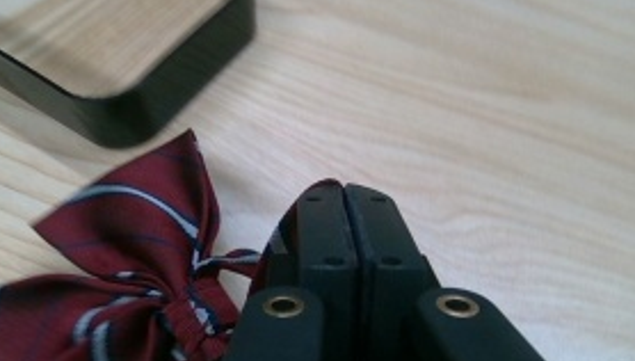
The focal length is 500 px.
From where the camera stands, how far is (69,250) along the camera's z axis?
15.7 cm

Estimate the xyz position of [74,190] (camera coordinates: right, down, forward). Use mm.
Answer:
(-91, 4, 183)

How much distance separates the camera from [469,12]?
0.24 metres

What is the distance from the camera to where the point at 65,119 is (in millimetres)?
192

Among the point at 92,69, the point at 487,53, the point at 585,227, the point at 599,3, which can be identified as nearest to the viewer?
the point at 585,227

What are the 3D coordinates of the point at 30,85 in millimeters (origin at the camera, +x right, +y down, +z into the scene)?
(-108, -36, 185)

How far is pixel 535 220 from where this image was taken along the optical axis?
0.18 m

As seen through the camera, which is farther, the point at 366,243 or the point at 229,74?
the point at 229,74

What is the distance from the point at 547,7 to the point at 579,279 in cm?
14.2

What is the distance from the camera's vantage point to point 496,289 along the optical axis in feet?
0.55

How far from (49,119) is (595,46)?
242mm

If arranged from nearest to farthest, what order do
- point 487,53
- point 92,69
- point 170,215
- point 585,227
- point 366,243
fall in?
point 366,243 < point 170,215 < point 585,227 < point 92,69 < point 487,53

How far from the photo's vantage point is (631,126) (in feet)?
0.69

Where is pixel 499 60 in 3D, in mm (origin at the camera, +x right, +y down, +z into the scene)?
(81, -53, 228)

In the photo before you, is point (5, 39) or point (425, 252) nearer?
point (425, 252)

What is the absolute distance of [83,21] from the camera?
0.728 feet

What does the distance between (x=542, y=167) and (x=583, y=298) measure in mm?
53

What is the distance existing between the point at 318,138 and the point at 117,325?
103 millimetres

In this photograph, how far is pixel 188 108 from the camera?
206 millimetres

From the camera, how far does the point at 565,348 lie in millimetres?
159

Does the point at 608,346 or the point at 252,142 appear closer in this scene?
the point at 608,346

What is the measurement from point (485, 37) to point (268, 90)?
10.4cm
